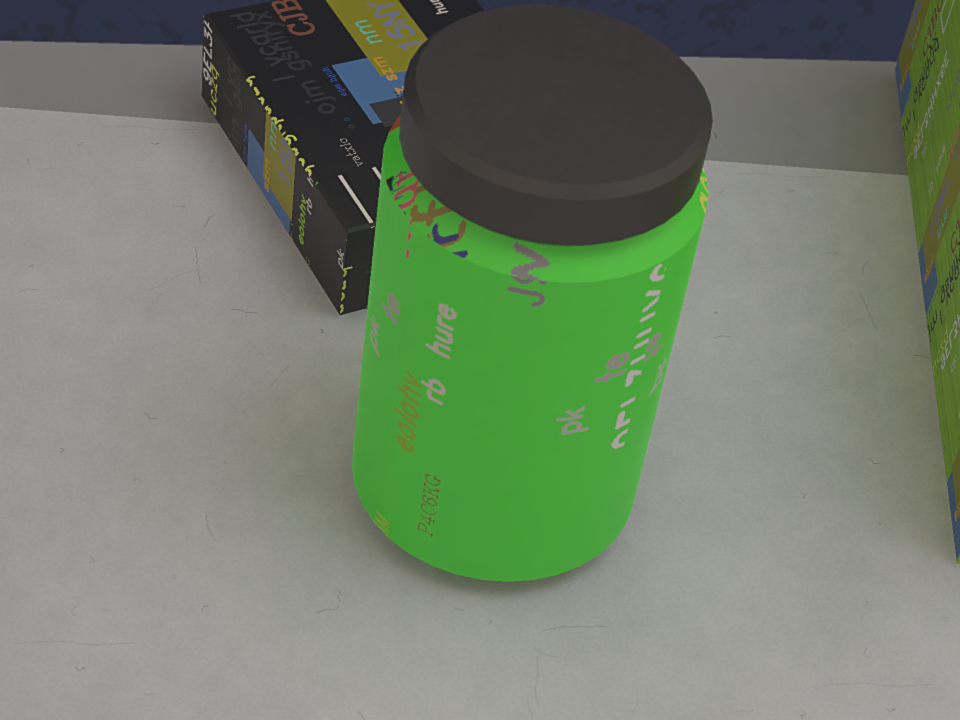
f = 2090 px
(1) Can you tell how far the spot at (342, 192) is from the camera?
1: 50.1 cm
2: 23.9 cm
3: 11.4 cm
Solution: 1: 50.1 cm
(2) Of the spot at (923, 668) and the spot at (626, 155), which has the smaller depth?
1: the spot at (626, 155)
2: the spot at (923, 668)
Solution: 1: the spot at (626, 155)
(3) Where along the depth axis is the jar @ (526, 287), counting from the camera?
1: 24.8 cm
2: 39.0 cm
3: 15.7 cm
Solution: 2: 39.0 cm
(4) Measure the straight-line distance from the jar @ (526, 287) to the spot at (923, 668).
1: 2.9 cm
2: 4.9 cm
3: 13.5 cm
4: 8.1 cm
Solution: 3: 13.5 cm
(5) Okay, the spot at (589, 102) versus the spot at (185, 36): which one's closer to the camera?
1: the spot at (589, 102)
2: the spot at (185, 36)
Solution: 1: the spot at (589, 102)
